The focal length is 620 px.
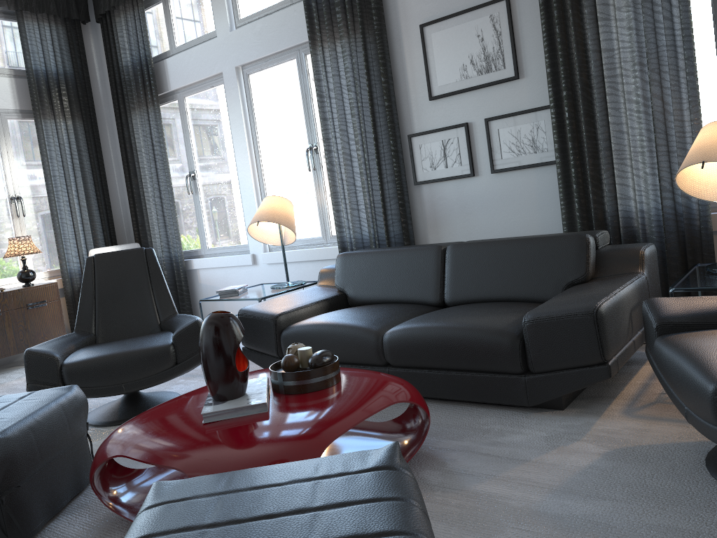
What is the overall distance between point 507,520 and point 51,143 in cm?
505

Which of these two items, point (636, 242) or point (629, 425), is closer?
point (629, 425)

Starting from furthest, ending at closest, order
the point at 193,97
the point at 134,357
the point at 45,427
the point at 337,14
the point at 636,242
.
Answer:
the point at 193,97, the point at 337,14, the point at 636,242, the point at 134,357, the point at 45,427

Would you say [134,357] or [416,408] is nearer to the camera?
[416,408]

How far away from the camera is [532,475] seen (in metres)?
1.87

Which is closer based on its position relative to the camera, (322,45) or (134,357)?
(134,357)

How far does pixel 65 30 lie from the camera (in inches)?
219

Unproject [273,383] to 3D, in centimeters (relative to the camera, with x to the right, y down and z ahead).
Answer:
(-29, 47, 209)

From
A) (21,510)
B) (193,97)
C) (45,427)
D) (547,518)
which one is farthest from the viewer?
(193,97)

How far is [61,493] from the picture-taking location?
2.11m

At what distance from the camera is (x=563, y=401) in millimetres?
2351

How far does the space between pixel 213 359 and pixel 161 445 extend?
29cm

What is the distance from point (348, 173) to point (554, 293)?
1.83 metres

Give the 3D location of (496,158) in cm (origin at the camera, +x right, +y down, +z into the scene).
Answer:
(81, -50, 365)

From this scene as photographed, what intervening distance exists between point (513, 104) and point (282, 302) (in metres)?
1.72

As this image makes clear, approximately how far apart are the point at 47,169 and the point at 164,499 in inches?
189

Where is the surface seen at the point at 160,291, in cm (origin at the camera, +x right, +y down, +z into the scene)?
(-112, 27, 350)

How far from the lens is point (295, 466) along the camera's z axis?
1314 millimetres

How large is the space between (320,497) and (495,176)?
111 inches

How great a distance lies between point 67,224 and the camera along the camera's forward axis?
5430 millimetres

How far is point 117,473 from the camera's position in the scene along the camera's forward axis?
213 cm

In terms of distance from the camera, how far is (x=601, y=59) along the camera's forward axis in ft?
10.4

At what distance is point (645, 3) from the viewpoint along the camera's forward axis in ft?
9.70
